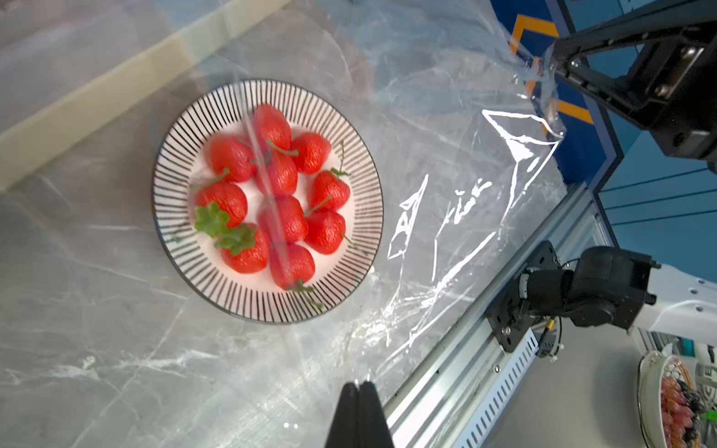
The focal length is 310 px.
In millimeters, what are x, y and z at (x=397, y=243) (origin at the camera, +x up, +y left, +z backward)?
(-22, -47, -369)

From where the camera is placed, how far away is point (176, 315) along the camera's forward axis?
0.809 feet

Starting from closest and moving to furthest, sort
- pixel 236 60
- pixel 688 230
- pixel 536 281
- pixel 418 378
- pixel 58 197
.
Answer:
pixel 58 197 < pixel 236 60 < pixel 418 378 < pixel 536 281 < pixel 688 230

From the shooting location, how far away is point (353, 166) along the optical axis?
31.2 centimetres

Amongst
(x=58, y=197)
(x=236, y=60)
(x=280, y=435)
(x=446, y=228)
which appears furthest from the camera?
(x=446, y=228)

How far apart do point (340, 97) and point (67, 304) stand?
300 mm

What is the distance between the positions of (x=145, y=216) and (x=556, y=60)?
31.6 cm

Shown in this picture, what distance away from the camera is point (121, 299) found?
231mm

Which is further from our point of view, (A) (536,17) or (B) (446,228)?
(A) (536,17)

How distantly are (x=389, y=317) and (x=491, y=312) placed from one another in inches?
6.64

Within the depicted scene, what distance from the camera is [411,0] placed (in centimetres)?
44.6

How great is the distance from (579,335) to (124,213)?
669 mm

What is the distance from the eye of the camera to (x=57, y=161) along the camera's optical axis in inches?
8.88

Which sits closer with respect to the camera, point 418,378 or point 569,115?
point 418,378

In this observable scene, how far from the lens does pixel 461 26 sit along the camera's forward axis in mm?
498

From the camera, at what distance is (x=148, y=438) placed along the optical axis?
22.8 centimetres

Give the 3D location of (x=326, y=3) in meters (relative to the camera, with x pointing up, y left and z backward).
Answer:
(0.247, 0.038, -0.369)

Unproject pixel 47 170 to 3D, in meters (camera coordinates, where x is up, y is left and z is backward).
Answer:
(0.036, 0.223, -0.223)

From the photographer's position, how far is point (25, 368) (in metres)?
0.202

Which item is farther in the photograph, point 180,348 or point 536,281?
point 536,281

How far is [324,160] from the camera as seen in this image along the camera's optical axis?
0.293m

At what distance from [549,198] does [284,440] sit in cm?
55.2

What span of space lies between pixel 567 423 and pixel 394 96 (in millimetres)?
539
